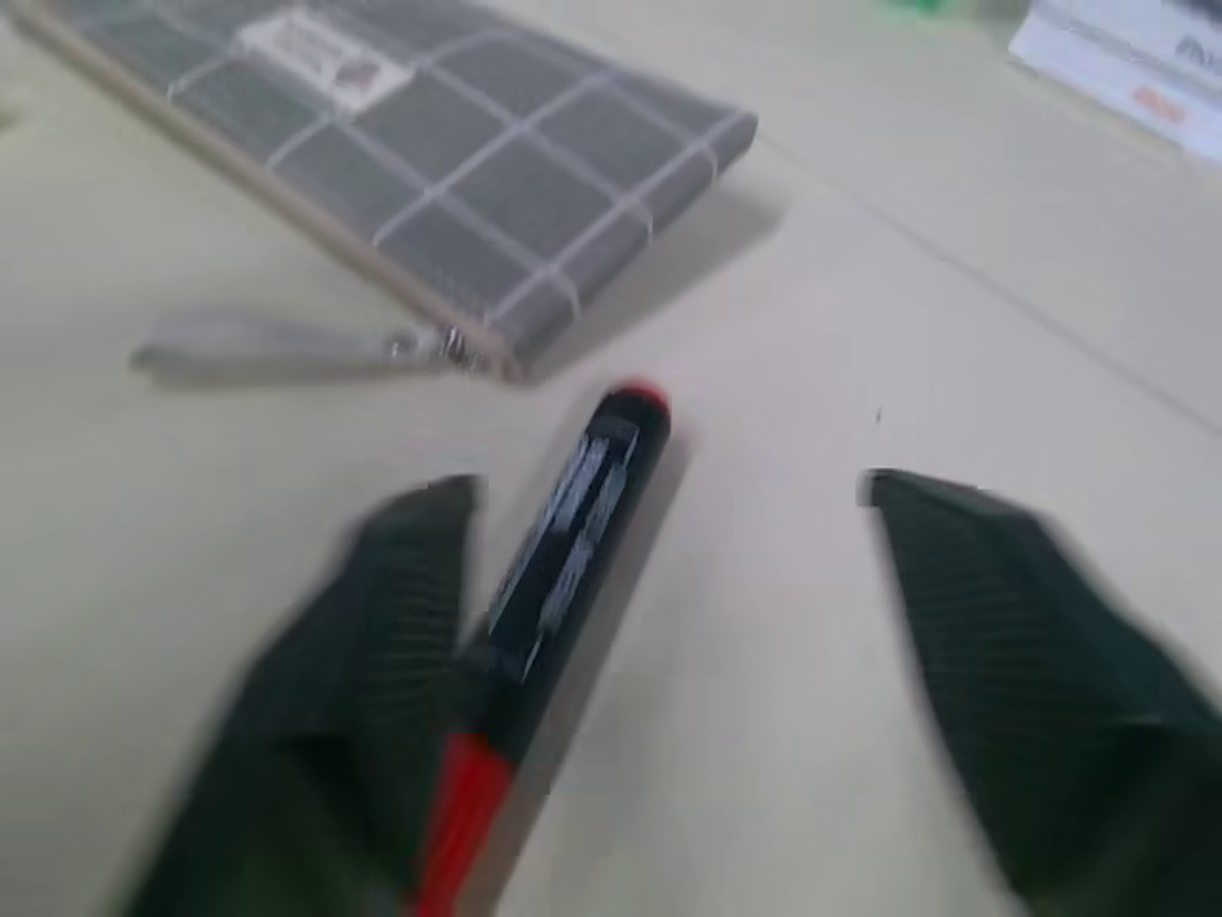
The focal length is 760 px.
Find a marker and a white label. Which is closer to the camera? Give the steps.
Marker: at (520, 650), depth ≈ 13.7 cm
White label: at (337, 65), depth ≈ 23.3 cm
Depths: 13.7 < 23.3
Answer: marker
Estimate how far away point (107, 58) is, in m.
0.221
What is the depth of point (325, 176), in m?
0.205
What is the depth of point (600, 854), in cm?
12.9
